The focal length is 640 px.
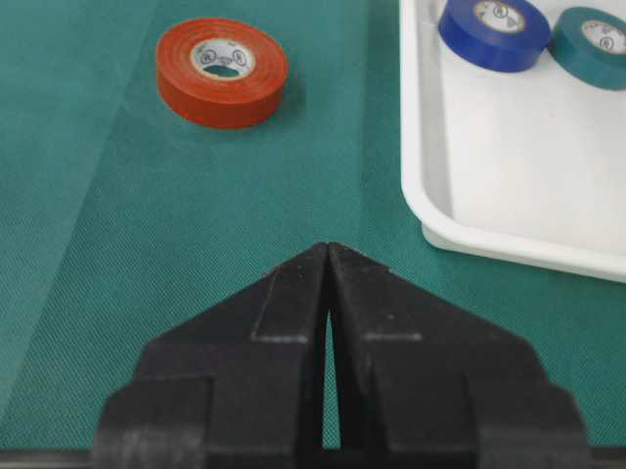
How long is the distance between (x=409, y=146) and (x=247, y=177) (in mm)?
83

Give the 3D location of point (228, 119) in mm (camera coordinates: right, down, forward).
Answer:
(-43, -66, 338)

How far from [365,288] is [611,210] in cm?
30.0

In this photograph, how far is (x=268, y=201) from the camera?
319 millimetres

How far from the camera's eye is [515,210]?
34.7 centimetres

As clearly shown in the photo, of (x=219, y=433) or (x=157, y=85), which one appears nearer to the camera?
(x=219, y=433)

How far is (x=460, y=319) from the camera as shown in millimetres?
95

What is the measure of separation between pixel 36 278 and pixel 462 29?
298mm

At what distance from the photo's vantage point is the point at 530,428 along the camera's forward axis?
2.68 inches

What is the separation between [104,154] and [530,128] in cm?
25.2

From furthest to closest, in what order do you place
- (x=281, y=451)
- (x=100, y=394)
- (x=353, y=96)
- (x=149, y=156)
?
1. (x=353, y=96)
2. (x=149, y=156)
3. (x=100, y=394)
4. (x=281, y=451)

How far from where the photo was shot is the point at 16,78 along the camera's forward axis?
1.100ft

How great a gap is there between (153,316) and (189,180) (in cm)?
7.9

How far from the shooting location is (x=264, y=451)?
0.220ft

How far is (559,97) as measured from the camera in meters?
0.417

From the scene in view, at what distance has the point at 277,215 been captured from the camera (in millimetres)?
315

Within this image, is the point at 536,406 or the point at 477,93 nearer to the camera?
the point at 536,406

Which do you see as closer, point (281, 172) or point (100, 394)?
point (100, 394)

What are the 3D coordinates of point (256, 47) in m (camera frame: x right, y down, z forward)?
(-0.030, -0.112, 0.362)

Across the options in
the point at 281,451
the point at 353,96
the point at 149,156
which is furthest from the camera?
the point at 353,96

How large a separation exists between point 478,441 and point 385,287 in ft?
0.153

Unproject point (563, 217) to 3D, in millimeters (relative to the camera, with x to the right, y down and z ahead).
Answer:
(141, -15, 352)

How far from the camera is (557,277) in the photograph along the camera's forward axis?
0.326 meters
